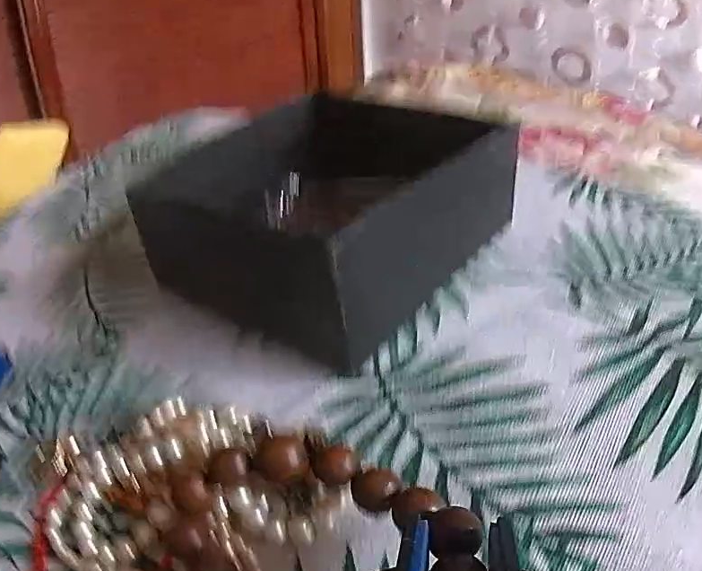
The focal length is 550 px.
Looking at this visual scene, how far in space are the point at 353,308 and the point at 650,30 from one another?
2003 mm

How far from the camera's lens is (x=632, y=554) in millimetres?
127

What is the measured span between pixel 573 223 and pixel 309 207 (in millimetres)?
136

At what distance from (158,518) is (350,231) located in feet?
0.35

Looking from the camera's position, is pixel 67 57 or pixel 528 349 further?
pixel 67 57

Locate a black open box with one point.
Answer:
(327, 233)

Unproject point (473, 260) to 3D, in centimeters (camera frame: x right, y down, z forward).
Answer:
(5.6, -1.2, 25.1)

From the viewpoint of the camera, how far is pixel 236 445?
0.16 m

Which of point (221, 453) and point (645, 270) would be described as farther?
point (645, 270)

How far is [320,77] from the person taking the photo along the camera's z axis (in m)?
1.45

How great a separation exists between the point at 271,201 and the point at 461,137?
4.25 inches

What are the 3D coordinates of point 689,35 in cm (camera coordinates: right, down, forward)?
(110.4, -95.3, 153.9)

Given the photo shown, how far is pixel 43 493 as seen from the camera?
178 mm

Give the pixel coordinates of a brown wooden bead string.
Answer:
(282,462)

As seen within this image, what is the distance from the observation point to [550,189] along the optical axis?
302 mm

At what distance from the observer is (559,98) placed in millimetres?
1300

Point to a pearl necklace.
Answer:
(175, 476)

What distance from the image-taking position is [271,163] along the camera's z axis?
0.992 feet

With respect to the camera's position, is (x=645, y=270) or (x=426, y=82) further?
(x=426, y=82)

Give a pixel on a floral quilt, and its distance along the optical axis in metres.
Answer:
(686,153), 1.049 metres

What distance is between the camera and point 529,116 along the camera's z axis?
1226mm
